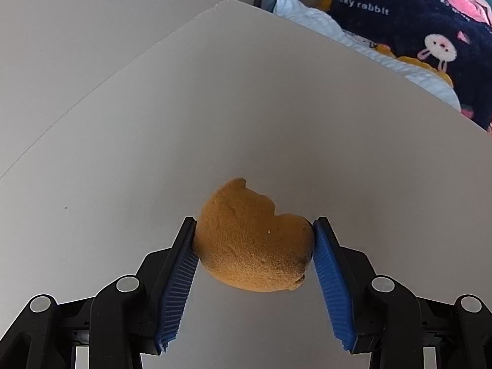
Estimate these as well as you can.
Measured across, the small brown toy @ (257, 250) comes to 4.3 cm.
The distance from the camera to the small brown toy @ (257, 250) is 9.4 cm.
